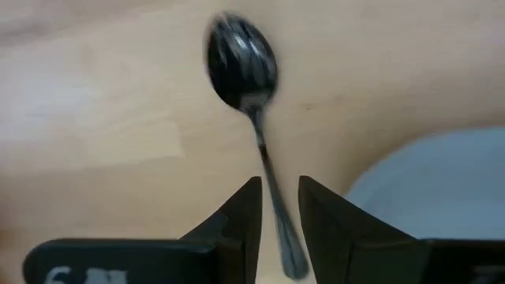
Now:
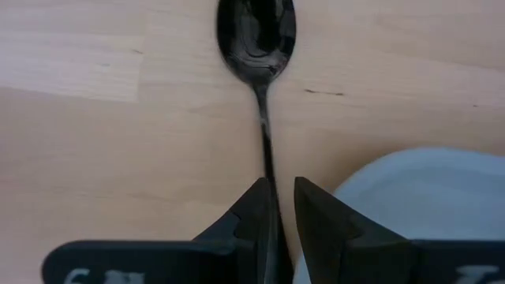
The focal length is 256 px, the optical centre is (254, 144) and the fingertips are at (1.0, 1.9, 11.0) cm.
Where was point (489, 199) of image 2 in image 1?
out of view
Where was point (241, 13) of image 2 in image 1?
[225, 64]
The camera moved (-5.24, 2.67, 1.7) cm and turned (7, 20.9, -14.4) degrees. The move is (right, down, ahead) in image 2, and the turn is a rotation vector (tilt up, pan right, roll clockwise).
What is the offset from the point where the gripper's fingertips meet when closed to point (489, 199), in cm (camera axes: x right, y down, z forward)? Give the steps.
In image 1: out of view, so can't triangulate
Depth by eye ≈ 14.2 cm
Right of the camera ≈ 13.2 cm
Down from the camera ≈ 3.1 cm
From the fingertips = (right, down, depth) - fingertips = (13.2, 3.1, 14.2) - (1.0, 1.9, 11.0) = (12.2, 1.2, 3.2) cm
Between the fingers? no
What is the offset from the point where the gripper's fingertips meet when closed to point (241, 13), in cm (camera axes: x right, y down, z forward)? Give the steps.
In image 1: (225, 64)
Lens distortion: small
With the camera's turn undone = (225, 64) rotated by (-7, -20.9, 14.4) degrees = (145, 74)
Disparity in x = 145 - 241 = -96 px
Pixels from centre = 145 - 254 = -109 px
Depth = (focal length * move right - pixels from centre * move ahead) / disparity = (256 * (-5.24) - (-109) * 1.7) / (-96) = (-1341.44 - (-185.3)) / (-96) = -1156.14 / (-96) = 12.0 cm
Right of the camera = (x - centre x) * depth / focal length = (241 - 254) * 12.0 / 256 = -0.6 cm
Down from the camera = (y - centre y) * depth / focal length = (13 - 144) * 12.0 / 256 = -6.1 cm
From the fingertips = (right, down, depth) - fingertips = (-0.6, -6.1, 12.0) - (1.0, 1.9, 11.0) = (-1.6, -8.0, 1.0) cm
Between the fingers? no
